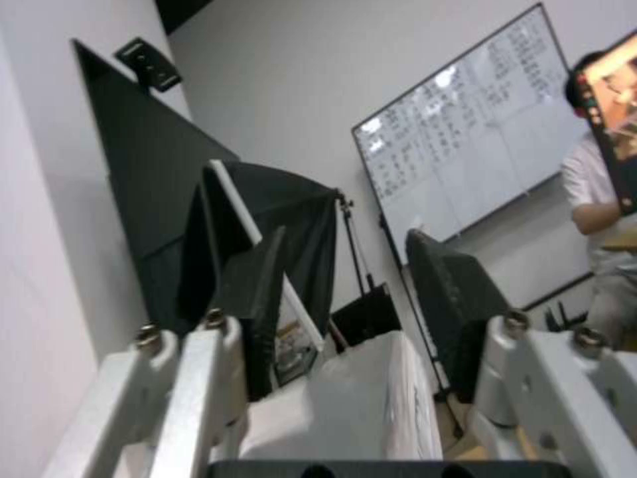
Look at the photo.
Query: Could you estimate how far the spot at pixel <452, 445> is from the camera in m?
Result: approximately 2.09 meters
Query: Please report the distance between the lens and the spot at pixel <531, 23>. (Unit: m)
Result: approximately 2.26 meters
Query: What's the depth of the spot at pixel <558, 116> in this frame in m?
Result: approximately 2.22 meters
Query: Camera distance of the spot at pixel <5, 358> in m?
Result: approximately 0.79 meters
